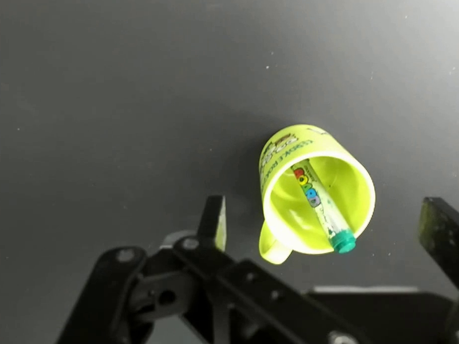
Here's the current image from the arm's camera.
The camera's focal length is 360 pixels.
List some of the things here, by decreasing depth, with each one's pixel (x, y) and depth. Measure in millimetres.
1. yellow-green mug: [290, 223], 313 mm
2. marker with green cap: [340, 236], 270 mm

